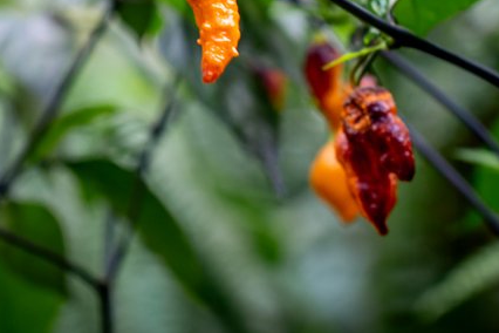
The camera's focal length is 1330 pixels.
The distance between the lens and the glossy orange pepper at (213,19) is 43.1 cm.
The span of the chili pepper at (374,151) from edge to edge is 2.6 cm.
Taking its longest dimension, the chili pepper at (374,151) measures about 5.2 cm.
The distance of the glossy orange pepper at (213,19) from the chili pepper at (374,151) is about 8.2 cm.
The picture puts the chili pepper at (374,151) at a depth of 46.6 cm.
